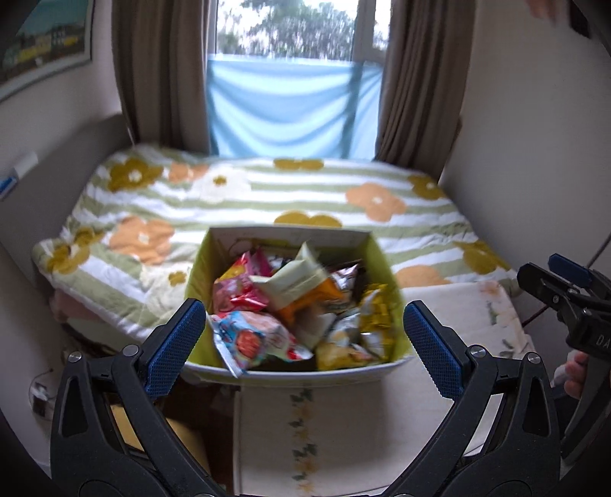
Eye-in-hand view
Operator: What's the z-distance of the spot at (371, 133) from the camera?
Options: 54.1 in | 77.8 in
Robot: 54.1 in
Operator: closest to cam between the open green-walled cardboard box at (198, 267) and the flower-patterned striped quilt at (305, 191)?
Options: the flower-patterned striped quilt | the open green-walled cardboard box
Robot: the open green-walled cardboard box
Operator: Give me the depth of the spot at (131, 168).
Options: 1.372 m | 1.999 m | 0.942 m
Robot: 0.942 m
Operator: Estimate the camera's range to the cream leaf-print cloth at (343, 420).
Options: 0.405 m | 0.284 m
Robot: 0.284 m
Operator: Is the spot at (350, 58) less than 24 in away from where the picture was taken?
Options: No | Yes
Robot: No
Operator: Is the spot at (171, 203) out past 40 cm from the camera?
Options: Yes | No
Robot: Yes
